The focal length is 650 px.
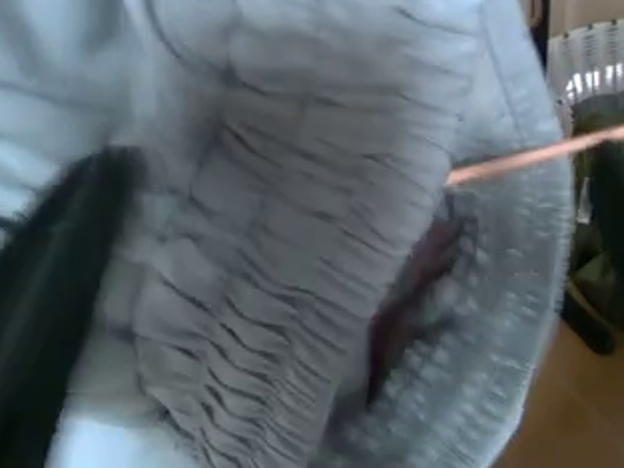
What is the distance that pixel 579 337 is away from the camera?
3.776 feet

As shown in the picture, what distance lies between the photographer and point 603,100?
1016 millimetres

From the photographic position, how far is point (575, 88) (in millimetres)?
998

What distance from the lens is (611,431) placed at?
1064mm
